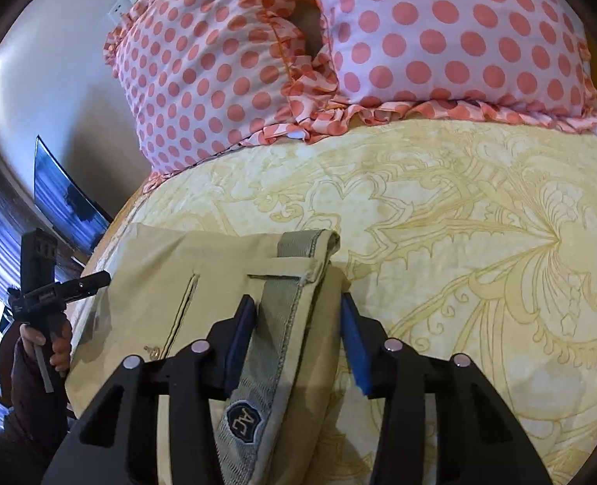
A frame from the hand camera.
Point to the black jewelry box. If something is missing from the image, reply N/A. N/A
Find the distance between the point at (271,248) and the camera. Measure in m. Its depth is about 0.143 metres.
